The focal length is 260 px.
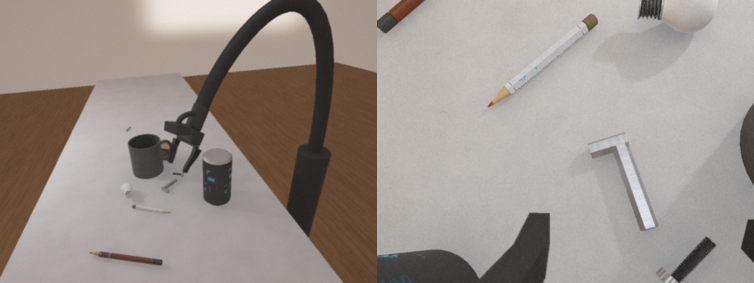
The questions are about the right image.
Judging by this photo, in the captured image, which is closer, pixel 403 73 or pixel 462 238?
pixel 462 238

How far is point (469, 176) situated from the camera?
0.163 m

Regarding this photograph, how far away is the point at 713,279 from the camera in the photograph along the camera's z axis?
12.6 cm

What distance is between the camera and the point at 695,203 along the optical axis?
13.7cm

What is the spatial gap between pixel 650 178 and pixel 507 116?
0.316ft

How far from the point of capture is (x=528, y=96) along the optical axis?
0.571 feet

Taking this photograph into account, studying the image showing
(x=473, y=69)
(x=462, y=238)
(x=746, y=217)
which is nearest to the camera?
(x=746, y=217)

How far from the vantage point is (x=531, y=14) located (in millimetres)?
196

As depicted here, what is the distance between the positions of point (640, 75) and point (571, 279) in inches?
4.91

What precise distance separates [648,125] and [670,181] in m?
0.034

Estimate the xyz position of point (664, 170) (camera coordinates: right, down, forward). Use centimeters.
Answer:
(5.4, 1.6, 14.5)

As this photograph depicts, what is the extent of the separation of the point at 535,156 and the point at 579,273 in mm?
68

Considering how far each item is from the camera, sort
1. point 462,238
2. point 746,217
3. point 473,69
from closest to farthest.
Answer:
1. point 746,217
2. point 462,238
3. point 473,69

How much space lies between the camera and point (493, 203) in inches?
6.11

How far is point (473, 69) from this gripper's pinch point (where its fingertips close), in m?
0.157

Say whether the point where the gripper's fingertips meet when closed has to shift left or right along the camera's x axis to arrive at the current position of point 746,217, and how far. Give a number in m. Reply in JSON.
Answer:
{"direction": "right", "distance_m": 0.062}

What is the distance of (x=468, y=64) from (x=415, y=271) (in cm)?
13.7

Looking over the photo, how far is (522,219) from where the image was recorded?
0.149 meters

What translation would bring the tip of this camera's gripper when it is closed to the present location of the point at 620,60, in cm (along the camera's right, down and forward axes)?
(0.7, -8.4, 7.8)

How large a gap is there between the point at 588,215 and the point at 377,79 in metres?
0.187

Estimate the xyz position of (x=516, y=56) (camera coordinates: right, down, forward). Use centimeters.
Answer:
(-3.5, -6.0, 18.6)

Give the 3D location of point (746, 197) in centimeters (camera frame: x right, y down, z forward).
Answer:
(9.2, 2.8, 13.4)

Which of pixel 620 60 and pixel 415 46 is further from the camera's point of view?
pixel 415 46

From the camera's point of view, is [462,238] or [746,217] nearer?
[746,217]

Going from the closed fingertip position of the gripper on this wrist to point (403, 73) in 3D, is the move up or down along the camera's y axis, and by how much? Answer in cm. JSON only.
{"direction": "up", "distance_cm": 8.2}

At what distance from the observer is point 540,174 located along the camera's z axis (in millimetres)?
156

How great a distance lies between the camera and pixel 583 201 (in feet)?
0.482
